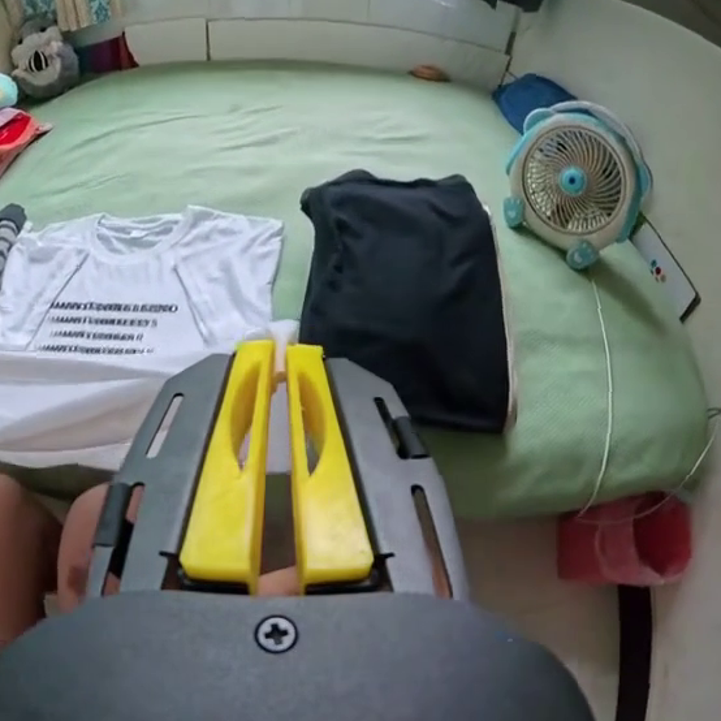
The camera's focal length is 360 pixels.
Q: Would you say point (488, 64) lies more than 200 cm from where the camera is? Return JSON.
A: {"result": false}
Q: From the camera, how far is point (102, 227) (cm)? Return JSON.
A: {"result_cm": 51.4}
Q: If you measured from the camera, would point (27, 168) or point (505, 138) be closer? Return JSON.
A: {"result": "point (27, 168)"}
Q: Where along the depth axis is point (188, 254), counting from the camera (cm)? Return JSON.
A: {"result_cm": 51.8}
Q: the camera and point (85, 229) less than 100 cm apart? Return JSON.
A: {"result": true}
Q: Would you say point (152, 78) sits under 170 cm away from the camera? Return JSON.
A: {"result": true}
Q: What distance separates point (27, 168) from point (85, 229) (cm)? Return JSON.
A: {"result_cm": 46.2}
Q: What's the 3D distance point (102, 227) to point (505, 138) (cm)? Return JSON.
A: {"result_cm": 112.6}
